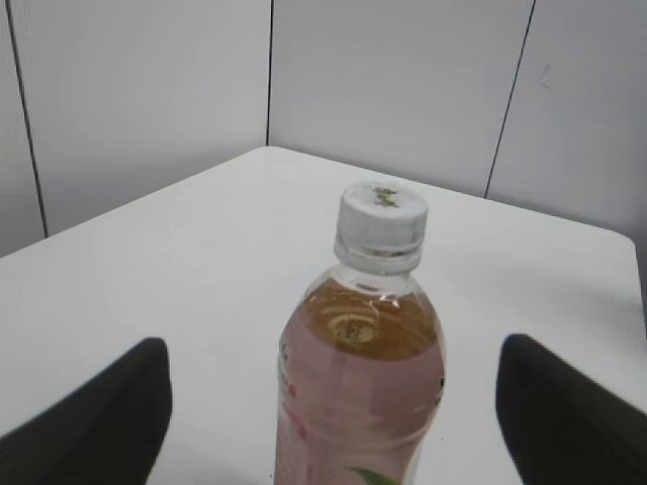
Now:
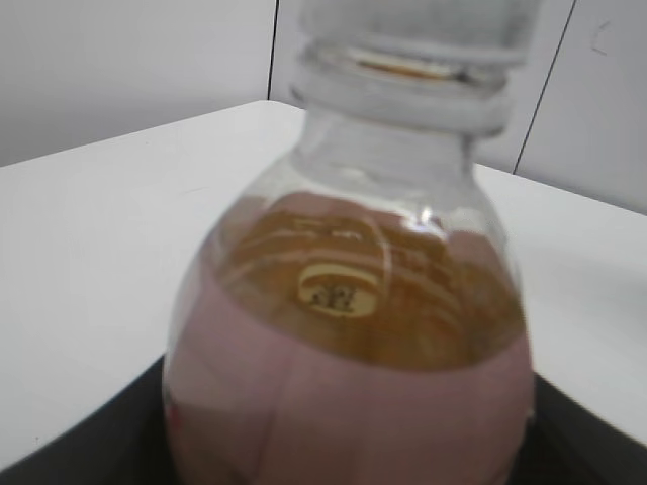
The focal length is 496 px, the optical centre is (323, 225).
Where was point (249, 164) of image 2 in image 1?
[261, 209]
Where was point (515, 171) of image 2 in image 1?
[486, 195]
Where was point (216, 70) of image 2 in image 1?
[222, 125]
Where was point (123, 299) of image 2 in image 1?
[185, 334]
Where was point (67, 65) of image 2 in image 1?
[102, 140]
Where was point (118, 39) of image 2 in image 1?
[142, 113]
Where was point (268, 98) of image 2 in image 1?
[267, 142]
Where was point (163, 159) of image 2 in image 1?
[189, 212]
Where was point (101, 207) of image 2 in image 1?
[150, 261]
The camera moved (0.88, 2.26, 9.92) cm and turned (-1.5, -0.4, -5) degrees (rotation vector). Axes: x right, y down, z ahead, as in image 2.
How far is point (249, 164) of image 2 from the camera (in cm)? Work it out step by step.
Match in image 1: (261, 209)
Lens distortion: small
Without the rotation = (261, 209) rotated by (1.5, 0.4, 5) degrees = (267, 191)
Shift in y = 191 - 164 = 27 px
Pixels from centre = 191 - 225 = -34 px
Depth = (focal length * move down - pixels from centre * move ahead) / shift = (496 * 2.26 - (-34) * 9.92) / 27 = (1120.96 - (-337.28)) / 27 = 1458.24 / 27 = 54.0 cm
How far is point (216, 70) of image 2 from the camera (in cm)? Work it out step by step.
Match in image 1: (222, 125)
Lens distortion: small
Without the rotation = (222, 125) rotated by (1.5, 0.4, 5) degrees = (235, 103)
Shift in y = 103 - 70 = 33 px
Pixels from centre = 103 - 225 = -122 px
Depth = (focal length * move down - pixels from centre * move ahead) / shift = (496 * 2.26 - (-122) * 9.92) / 33 = (1120.96 - (-1210.24)) / 33 = 2331.2 / 33 = 70.6 cm
